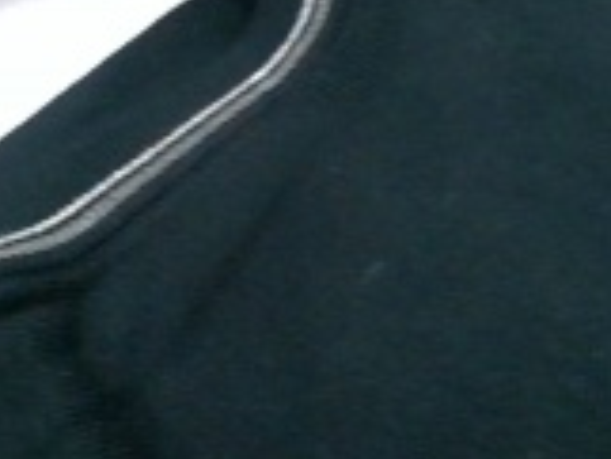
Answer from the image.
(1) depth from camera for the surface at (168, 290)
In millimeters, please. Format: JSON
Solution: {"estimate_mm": 172}
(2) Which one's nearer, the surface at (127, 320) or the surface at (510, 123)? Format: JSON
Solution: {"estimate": "surface at (127, 320)"}
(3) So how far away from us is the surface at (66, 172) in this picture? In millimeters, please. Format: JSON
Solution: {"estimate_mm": 191}
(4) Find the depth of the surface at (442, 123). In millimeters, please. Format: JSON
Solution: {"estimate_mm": 207}
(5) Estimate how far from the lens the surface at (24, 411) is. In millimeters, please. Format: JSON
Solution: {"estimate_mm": 146}
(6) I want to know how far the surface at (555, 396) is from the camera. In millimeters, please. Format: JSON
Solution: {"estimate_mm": 157}
